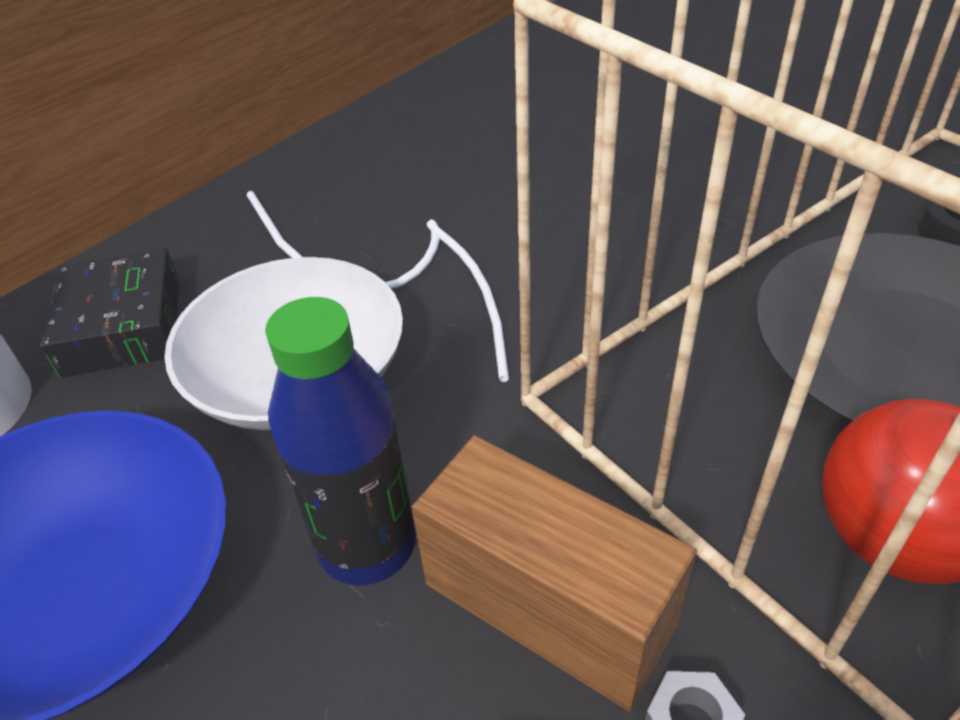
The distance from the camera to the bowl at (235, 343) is 48 cm.
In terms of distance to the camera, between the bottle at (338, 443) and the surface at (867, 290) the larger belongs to the surface at (867, 290).
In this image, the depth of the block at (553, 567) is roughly 31 cm.
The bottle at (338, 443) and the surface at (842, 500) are 21 cm apart.
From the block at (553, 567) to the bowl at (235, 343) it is 26 cm.
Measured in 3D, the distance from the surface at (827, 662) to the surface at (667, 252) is 28 cm.
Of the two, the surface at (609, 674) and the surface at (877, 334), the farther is the surface at (877, 334).
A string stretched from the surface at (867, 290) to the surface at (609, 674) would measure 31 cm.
